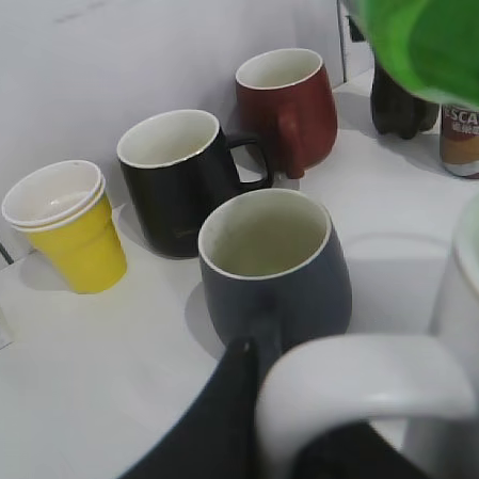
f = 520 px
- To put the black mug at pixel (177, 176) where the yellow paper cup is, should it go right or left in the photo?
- Left.
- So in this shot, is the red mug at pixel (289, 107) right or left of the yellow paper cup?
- Right.
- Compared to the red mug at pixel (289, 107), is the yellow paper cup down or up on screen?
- Down.
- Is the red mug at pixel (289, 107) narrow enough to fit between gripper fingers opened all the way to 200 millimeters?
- Yep.
